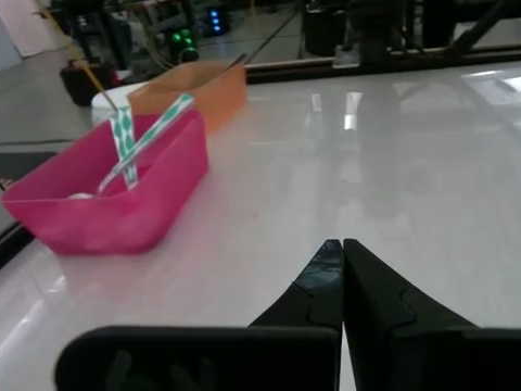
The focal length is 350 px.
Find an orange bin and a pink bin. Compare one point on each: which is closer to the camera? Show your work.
Orange bin: pixel (210, 86), depth: about 51.1 cm
Pink bin: pixel (117, 223), depth: about 29.7 cm
Depths: 29.7 < 51.1
Answer: pink bin
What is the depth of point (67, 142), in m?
2.585
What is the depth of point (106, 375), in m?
0.037
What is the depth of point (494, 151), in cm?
37.5
